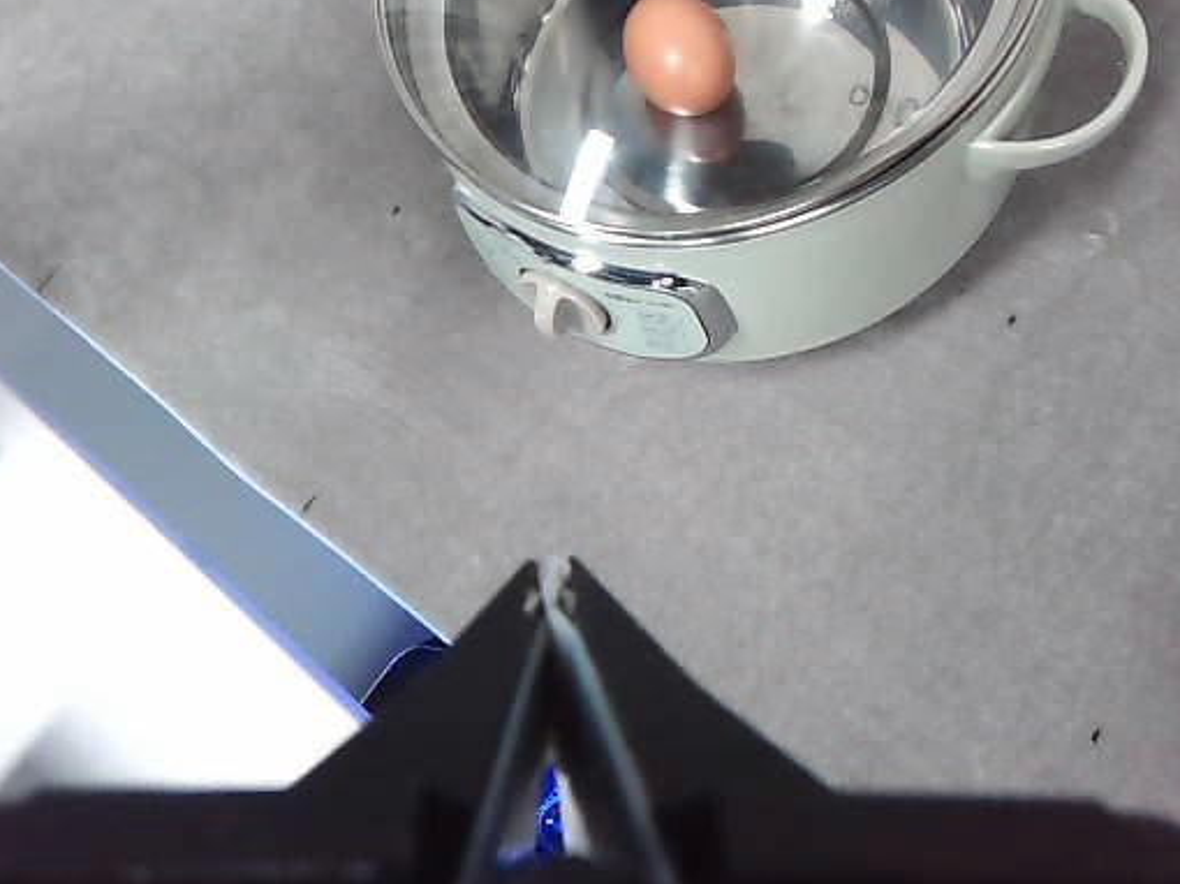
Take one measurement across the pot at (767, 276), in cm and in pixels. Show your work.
Actual size ≈ 25.0 cm
Edges: (401, 98), (1137, 98)
Apparent size = 1137 - 401 = 736 px
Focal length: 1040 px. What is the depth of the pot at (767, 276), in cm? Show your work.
Depth = focal length * actual size / apparent size = 1040 * 25.0 / 736 = 35.3 cm
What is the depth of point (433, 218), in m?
0.535
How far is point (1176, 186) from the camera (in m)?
0.442
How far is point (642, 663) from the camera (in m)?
0.101
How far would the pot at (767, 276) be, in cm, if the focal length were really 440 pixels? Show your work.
Depth = focal length * actual size / apparent size = 440 * 25.0 / 736 = 14.9 cm
